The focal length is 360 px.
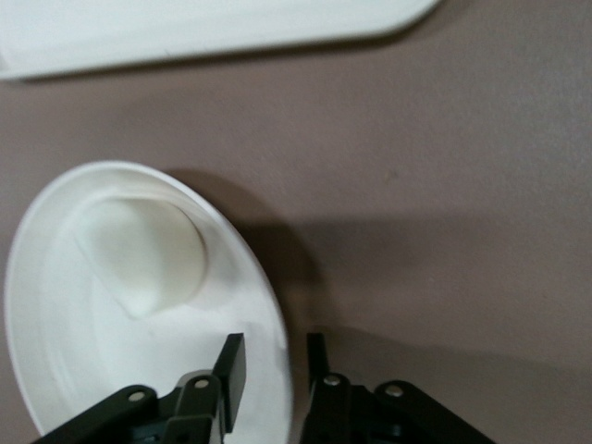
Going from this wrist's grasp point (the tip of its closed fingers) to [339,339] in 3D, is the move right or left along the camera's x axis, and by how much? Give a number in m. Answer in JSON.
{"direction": "right", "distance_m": 0.030}

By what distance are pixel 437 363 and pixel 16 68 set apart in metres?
0.291

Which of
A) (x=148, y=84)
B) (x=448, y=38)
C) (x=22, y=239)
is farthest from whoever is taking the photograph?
(x=22, y=239)

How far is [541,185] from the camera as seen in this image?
12.6 centimetres

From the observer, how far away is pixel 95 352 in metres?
0.227

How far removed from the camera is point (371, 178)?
0.149m

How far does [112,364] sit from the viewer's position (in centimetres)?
22.2

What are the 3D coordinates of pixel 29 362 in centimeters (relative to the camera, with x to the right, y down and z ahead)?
(-17.3, 8.9, 22.8)

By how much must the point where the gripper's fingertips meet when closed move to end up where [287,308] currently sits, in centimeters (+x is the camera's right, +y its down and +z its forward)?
(0.6, -1.9, 0.6)

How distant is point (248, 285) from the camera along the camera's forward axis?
170mm

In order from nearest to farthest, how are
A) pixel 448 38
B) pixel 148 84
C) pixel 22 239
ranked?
pixel 448 38
pixel 148 84
pixel 22 239

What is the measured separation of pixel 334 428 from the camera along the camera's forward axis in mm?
88

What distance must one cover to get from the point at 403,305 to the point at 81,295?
198 mm

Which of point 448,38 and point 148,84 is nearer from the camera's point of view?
point 448,38

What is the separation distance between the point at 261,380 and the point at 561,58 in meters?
0.176

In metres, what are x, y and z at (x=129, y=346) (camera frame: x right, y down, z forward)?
(-0.102, 0.074, 0.214)

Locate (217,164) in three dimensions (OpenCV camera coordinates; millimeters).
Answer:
(-40, -29, 177)

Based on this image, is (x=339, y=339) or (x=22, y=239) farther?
(x=22, y=239)

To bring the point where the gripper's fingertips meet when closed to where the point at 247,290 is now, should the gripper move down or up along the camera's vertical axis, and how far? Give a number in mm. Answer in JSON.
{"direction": "up", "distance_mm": 28}

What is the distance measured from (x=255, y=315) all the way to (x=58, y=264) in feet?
0.471

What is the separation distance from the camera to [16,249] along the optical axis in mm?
213

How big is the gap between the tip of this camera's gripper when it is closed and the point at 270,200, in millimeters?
71

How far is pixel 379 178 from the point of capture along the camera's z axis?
0.485 ft

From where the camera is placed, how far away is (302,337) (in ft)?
0.550

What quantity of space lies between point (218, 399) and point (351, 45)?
14.1cm

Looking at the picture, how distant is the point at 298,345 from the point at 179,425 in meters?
0.085
